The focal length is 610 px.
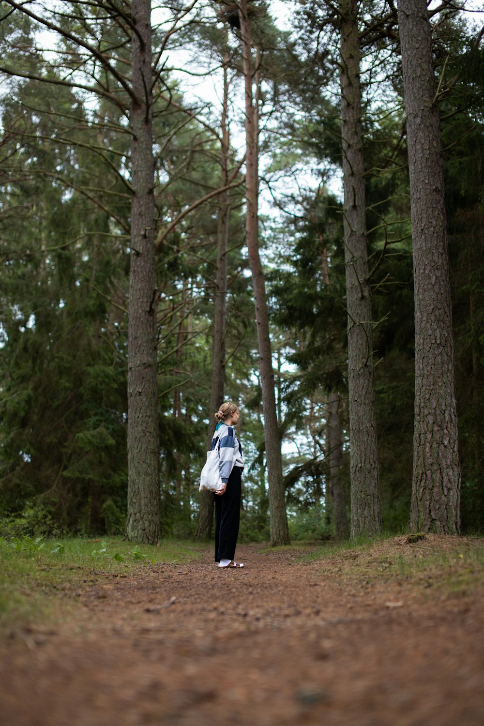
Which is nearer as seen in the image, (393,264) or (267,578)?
(267,578)

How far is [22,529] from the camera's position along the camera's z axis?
12234 millimetres

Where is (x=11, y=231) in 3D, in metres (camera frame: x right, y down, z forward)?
(-7.04, -4.02, 18.66)

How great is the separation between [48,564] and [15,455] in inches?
398

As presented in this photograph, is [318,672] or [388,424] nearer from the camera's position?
[318,672]

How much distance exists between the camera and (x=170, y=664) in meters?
2.57

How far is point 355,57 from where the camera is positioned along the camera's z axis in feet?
36.6

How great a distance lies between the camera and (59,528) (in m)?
14.8

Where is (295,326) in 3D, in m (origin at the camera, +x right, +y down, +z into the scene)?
(1.26, -0.86, 14.29)

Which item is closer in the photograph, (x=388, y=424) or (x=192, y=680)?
(x=192, y=680)

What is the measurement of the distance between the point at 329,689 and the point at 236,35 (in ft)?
49.8

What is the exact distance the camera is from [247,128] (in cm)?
1497

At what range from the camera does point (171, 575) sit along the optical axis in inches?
247

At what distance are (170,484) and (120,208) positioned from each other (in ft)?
35.1

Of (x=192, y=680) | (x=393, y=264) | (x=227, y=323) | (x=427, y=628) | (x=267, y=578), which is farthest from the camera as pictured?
(x=227, y=323)

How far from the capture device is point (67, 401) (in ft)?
54.1

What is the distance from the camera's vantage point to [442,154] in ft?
30.3

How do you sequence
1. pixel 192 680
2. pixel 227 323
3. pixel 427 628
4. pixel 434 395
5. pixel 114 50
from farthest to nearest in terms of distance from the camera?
pixel 227 323
pixel 114 50
pixel 434 395
pixel 427 628
pixel 192 680

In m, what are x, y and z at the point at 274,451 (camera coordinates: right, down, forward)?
(0.71, 1.95, 13.50)

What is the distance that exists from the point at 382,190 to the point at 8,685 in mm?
13649

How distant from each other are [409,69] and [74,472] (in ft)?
38.0

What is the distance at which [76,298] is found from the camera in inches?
657

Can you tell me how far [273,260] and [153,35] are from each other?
14.2 m
